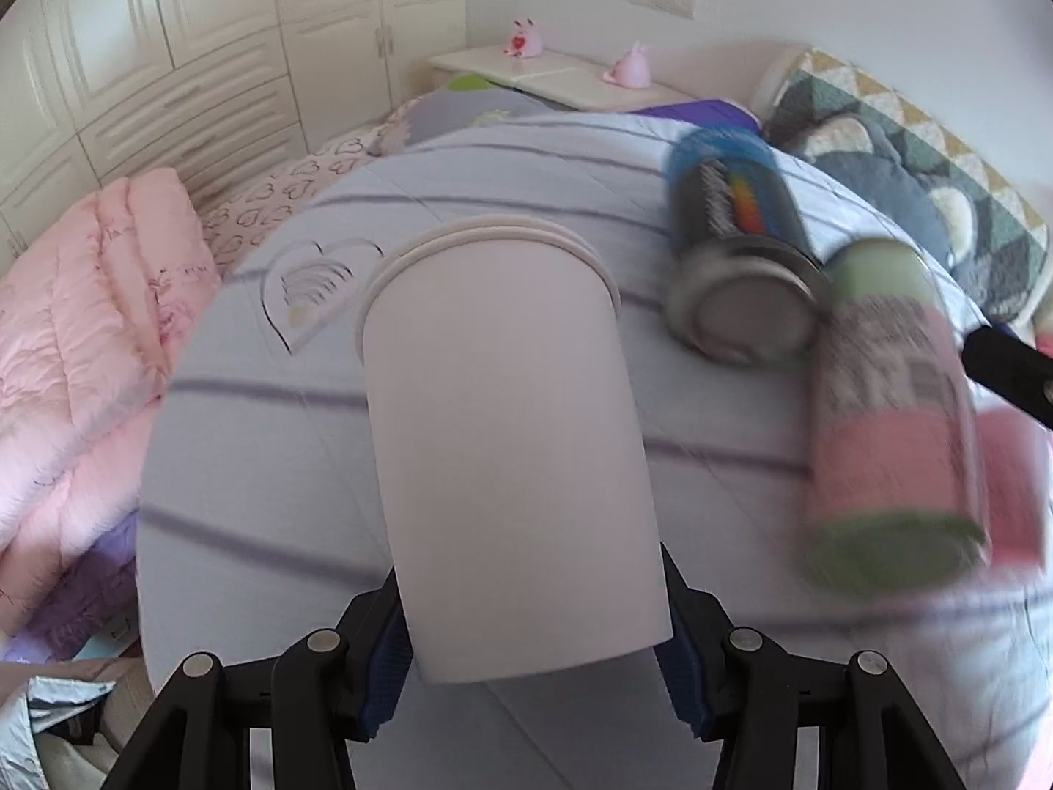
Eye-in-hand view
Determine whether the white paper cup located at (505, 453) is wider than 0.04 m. yes
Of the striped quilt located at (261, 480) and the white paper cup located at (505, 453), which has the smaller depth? Going with the white paper cup.
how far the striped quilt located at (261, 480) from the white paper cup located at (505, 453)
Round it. Straight line: 10 cm.
